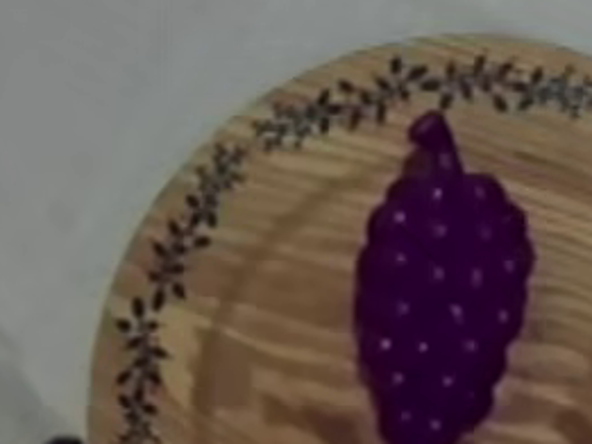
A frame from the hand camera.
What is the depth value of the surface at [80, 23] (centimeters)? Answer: ~46.7 cm
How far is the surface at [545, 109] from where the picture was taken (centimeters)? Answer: ~37.2 cm
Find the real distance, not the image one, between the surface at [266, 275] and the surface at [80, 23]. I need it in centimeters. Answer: ~18.4 cm
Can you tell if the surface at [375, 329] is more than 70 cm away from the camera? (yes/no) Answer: no
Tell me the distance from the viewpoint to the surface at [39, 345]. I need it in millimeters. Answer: ~429 mm
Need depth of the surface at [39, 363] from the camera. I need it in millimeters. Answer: ~427 mm
